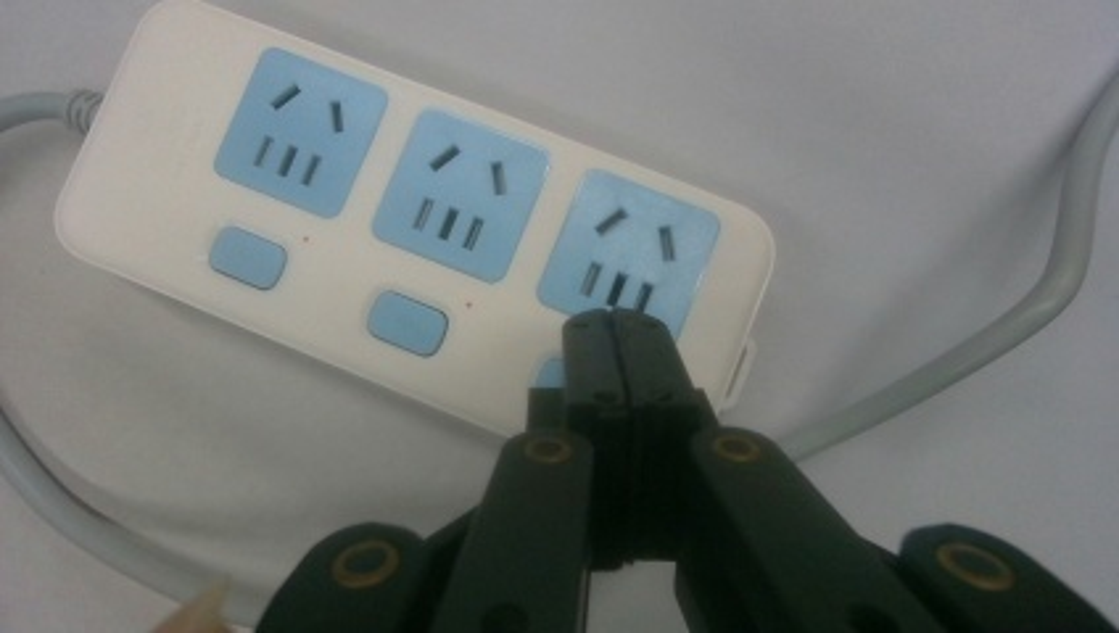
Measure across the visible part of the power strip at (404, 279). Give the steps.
Real size ≈ 6.8 cm
Endpoints: (368, 377), (471, 103)
Size in the image = √((471 − 368)² + (377 − 103)²) = 293 px
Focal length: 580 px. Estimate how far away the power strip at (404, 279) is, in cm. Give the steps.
Distance from the camera = focal length × real size / size in the image = 580 × 6.8 / 293 = 13.5 cm
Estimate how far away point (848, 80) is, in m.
0.162
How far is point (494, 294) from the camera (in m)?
0.131
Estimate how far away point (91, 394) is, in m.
0.162
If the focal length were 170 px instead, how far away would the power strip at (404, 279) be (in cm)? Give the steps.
Distance from the camera = focal length × real size / size in the image = 170 × 6.8 / 293 = 3.9 cm
